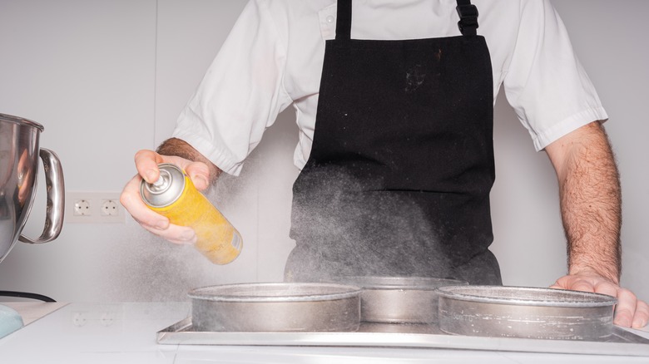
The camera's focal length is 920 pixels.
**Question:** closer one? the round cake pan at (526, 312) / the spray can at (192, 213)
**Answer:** round cake pan

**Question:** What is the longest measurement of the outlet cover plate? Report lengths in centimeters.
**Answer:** 14

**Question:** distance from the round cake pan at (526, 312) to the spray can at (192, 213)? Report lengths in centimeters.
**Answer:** 47

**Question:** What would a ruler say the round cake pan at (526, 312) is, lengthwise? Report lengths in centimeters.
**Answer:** 21

